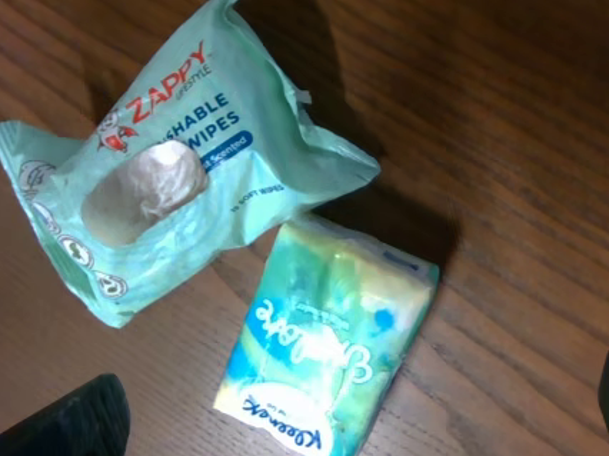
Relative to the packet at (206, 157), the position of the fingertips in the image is lower.
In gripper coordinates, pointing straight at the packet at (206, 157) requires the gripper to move up.
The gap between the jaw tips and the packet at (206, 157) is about 0.080m.
